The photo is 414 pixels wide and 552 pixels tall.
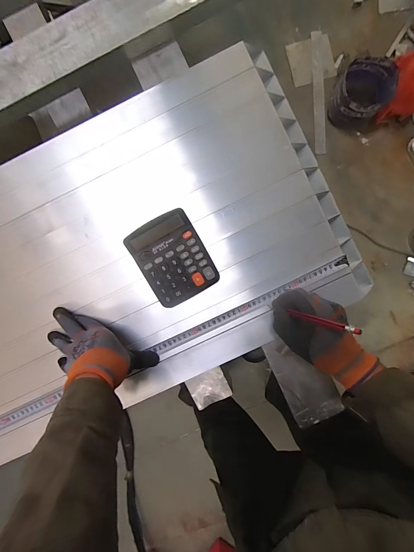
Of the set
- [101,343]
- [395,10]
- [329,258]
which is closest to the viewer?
[101,343]

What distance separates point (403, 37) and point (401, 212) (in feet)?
2.449

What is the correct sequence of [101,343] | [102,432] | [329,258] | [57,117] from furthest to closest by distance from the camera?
[57,117] > [329,258] > [101,343] > [102,432]

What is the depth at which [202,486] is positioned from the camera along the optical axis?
1.288 metres

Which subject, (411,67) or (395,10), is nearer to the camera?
(411,67)

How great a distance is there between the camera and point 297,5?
1.210 metres

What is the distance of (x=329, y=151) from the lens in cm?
121.4

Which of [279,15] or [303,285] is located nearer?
[303,285]

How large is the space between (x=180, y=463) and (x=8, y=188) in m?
1.350

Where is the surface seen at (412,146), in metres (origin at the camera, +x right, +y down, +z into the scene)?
(0.907, -0.570, 1.190)

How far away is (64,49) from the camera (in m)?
0.492

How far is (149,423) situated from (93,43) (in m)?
1.396

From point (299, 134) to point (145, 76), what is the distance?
1.057 feet

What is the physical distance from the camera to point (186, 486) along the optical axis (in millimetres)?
1298

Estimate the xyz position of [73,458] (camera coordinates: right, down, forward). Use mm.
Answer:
(-137, 187, 276)

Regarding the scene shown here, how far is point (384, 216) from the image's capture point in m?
1.222

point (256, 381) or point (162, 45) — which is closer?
point (162, 45)

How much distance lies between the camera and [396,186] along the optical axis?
1.194 metres

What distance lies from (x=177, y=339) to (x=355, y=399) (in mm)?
293

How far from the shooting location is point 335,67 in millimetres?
1196

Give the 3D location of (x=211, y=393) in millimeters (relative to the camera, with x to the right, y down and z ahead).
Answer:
(12, 307, 704)

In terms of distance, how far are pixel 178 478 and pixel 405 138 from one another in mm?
1889

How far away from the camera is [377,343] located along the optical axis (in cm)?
125.1
